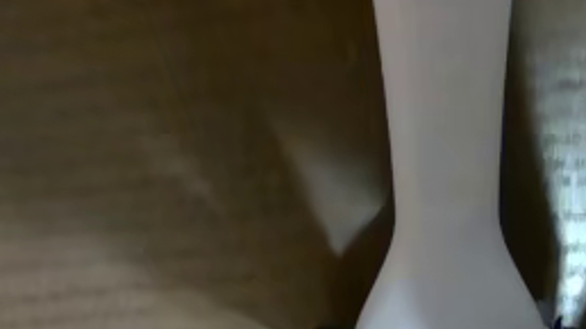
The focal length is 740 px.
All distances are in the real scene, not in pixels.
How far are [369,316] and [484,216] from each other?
0.78 inches

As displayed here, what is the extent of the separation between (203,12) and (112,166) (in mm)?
22

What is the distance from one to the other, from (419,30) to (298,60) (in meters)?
0.014

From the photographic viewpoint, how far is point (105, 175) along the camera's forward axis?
91 mm

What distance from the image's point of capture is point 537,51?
77 mm

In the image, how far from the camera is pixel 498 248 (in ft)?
0.282

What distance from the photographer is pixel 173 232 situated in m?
0.094

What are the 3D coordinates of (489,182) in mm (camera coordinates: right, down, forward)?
(23, 2, 83)

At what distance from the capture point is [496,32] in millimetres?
74

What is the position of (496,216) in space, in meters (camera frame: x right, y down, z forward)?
(0.024, 0.006, 0.086)

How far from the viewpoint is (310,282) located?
0.317 feet

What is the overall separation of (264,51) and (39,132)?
0.089 ft

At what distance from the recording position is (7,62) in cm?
8.4

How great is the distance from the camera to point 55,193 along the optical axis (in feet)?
0.304

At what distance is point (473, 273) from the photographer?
0.085 metres

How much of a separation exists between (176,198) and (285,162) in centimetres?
1.4

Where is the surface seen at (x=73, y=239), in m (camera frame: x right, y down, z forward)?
(-0.025, 0.009, 0.096)

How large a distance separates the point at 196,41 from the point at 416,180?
2.8 centimetres
